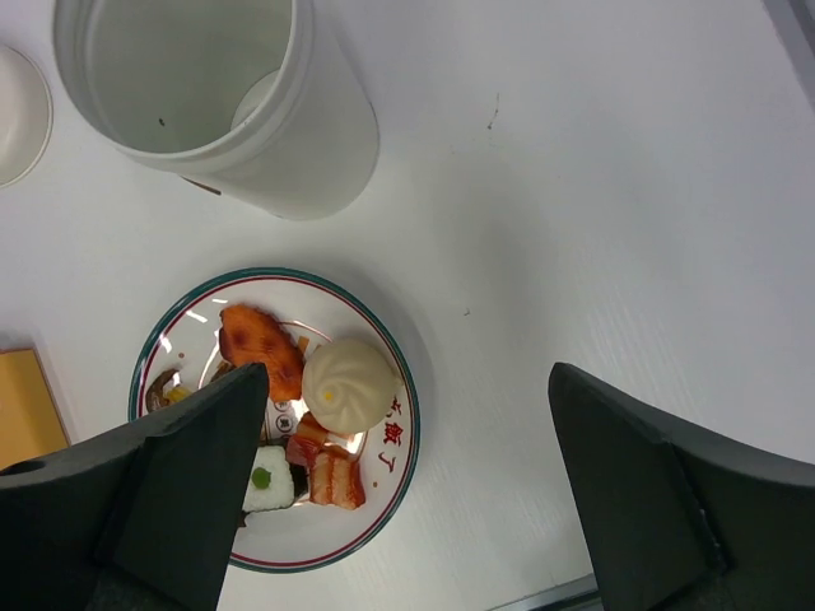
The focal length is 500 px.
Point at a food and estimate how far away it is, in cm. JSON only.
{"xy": [349, 381], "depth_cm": 29.3}
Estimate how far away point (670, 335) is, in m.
0.311
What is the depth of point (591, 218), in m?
0.316
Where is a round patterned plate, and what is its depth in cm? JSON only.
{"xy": [301, 537], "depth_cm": 33.0}
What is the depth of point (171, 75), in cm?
25.4
